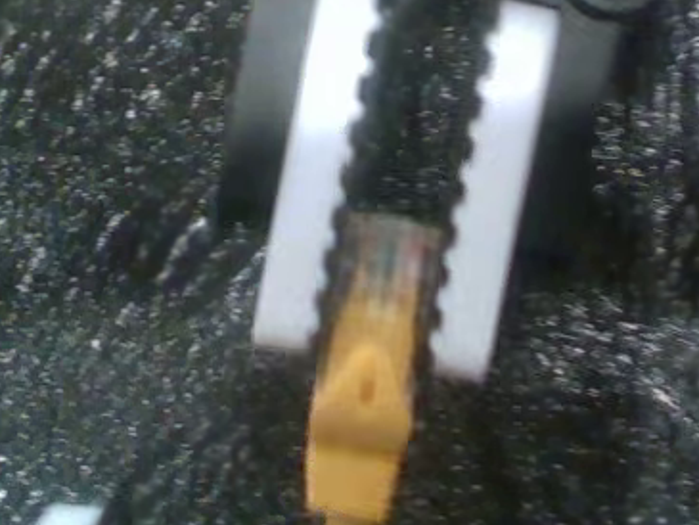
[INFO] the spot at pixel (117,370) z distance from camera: 37.7 cm
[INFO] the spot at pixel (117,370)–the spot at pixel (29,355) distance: 2.9 cm
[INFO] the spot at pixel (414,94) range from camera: 37.2 cm
